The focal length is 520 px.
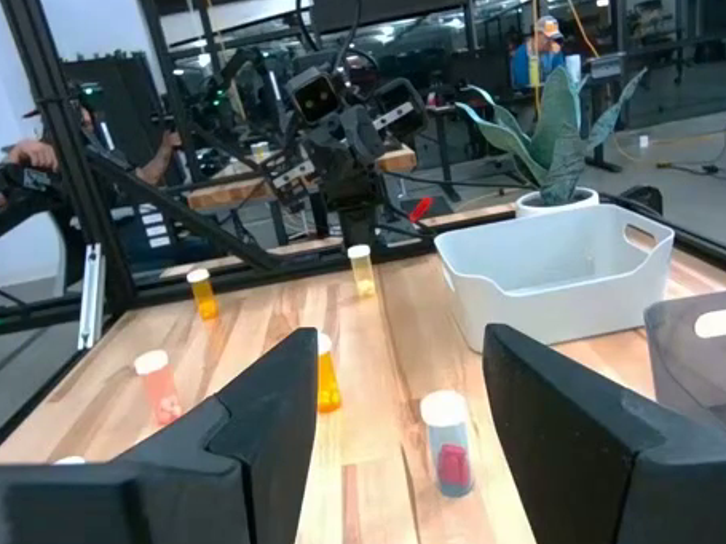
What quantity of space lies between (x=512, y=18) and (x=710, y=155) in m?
1.713

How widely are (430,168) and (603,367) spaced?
358.6 cm

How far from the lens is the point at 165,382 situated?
44.7 centimetres

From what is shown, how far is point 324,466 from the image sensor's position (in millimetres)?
365

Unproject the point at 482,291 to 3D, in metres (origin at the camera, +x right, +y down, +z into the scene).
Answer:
(0.099, 0.016, 0.433)

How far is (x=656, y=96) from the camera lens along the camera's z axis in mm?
4147

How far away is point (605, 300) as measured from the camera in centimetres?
43.8

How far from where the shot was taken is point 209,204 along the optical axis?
171.2 centimetres

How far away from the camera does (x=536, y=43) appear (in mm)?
3584

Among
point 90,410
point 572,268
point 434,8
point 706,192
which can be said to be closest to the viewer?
point 90,410

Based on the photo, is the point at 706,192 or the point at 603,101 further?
the point at 603,101

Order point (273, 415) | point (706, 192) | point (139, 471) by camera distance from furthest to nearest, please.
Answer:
1. point (706, 192)
2. point (273, 415)
3. point (139, 471)

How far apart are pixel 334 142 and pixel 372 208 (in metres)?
0.207

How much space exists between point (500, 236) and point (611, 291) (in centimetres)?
14.2

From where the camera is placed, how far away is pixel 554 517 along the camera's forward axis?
0.078 meters

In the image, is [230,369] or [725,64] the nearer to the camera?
[230,369]

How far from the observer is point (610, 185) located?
3.439 m

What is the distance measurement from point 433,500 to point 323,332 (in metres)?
0.274

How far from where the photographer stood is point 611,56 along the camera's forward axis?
377.3 cm

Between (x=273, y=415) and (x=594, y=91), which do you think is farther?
(x=594, y=91)

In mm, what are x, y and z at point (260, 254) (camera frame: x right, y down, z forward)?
(-144, -25, 737)

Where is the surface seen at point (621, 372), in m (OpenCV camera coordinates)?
(0.200, 0.077, 0.401)

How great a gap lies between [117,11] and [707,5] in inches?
160.44
